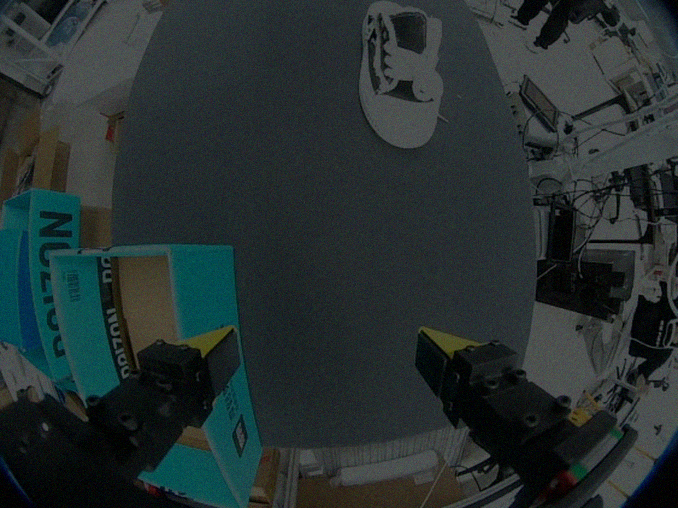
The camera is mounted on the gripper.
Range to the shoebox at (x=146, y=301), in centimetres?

29.4 cm or so.

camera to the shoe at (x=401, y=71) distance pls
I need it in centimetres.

It's 23.3 cm away.

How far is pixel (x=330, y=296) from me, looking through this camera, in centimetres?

Roughly 31.7 cm from the viewpoint.

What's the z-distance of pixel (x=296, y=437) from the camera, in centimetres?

The depth is 32.7 cm.

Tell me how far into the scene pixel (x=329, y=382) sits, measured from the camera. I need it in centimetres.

It's roughly 32.4 cm from the lens.

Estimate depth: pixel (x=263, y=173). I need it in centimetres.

Roughly 30.3 cm from the viewpoint.

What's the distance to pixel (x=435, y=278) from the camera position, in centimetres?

Somewhere near 32.5 cm.

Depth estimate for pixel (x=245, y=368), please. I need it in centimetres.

31.4 cm, roughly.

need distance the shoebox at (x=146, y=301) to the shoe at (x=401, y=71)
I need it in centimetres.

About 46.3 cm apart.

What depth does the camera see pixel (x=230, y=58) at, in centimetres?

The camera is 28.7 cm from pixel (x=230, y=58).

